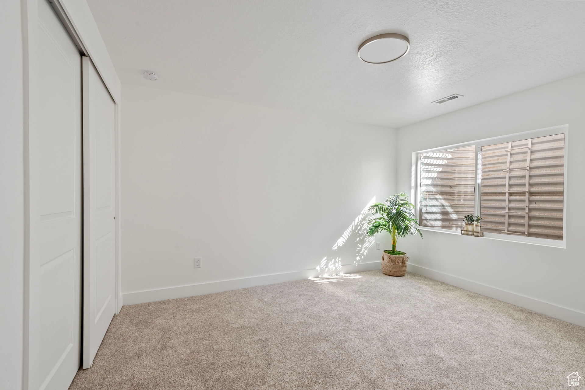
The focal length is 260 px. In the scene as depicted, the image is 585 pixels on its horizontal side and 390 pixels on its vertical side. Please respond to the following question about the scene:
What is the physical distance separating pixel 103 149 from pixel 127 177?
0.73m

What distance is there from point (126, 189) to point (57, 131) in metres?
1.53

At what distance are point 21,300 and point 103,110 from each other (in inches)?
68.5

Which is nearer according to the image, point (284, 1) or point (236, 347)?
point (284, 1)

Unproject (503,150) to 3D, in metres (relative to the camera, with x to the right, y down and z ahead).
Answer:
(2.55, -0.54, 3.18)

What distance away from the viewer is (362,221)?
13.9ft

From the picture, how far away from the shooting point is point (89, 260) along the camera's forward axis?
1.78 m

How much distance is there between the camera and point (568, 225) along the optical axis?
255cm

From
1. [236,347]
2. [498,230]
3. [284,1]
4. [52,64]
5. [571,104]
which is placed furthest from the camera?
[498,230]

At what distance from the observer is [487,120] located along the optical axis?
10.6 ft

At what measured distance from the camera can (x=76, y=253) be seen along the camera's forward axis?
169 cm

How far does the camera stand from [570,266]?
2.53m

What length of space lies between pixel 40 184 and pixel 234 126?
7.55ft

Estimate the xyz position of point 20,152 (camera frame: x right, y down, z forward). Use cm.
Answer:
(-99, -15, 95)

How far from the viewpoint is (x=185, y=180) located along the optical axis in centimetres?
308

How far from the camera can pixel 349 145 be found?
4.16m

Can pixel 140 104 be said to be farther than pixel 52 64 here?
Yes

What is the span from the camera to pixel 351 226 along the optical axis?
13.5ft

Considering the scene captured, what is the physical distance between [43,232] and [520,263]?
13.4 feet

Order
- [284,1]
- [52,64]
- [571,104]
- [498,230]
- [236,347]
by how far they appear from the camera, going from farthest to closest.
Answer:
[498,230], [571,104], [236,347], [284,1], [52,64]

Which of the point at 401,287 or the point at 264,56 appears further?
the point at 401,287

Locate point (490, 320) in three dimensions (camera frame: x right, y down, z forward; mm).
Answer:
(1925, 1222, 2562)

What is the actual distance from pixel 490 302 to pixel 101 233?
13.1ft
